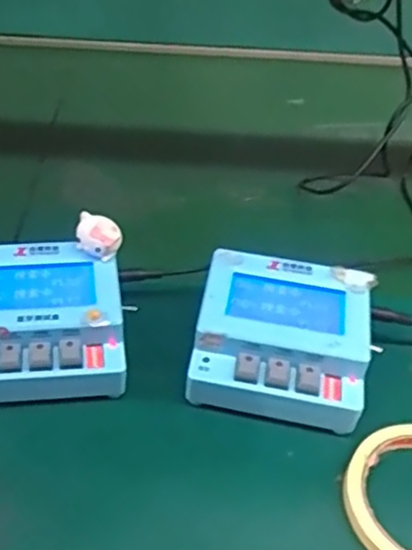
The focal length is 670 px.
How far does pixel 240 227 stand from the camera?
58.9 centimetres

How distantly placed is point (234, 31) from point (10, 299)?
1.003m

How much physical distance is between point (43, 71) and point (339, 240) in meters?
0.462

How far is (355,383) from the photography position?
39.6 cm

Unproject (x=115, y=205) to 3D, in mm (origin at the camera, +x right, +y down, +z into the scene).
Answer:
(-79, -61, 577)

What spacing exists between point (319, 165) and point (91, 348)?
0.305m

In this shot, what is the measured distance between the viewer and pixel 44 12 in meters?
1.046

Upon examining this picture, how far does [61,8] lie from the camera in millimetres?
1063

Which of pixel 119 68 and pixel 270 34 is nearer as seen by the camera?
pixel 119 68

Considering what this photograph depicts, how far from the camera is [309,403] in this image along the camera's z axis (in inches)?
15.26

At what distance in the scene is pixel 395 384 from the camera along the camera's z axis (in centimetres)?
43.0

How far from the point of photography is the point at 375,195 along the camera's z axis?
0.597 m

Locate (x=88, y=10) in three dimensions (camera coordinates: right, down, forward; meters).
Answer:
(-0.194, -0.435, 1.098)

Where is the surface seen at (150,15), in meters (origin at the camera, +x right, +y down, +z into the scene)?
(-0.097, -0.450, 1.168)

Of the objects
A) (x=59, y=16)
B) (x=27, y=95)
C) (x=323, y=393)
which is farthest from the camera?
(x=59, y=16)

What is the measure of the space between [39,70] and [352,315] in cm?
58.4

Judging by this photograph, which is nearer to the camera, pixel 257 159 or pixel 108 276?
pixel 108 276

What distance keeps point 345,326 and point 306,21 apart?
104.9cm

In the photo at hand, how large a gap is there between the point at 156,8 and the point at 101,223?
86.8 cm

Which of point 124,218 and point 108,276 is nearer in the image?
point 108,276

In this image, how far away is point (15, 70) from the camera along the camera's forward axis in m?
0.811

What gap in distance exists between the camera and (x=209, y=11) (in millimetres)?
1226

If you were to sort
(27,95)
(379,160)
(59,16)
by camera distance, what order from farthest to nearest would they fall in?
(59,16)
(27,95)
(379,160)
